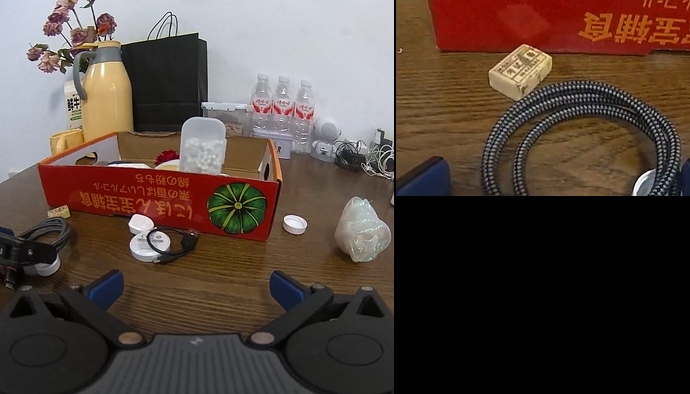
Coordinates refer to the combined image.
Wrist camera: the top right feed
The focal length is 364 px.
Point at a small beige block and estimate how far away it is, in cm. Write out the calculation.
Position in the image: (520, 70)
Opposite edges: (498, 91), (543, 52)
Span in the image = sqrt((543 - 498)^2 + (91 - 52)^2) = 60 px
Actual span ≈ 3.4 cm
Distance from the camera = focal length * actual span / span in the image = 364 * 3.4 / 60 = 20.6 cm
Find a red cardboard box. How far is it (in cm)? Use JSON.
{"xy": [646, 9], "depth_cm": 20.0}
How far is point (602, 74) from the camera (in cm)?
21.3
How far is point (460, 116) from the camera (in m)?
0.181
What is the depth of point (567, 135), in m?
0.178
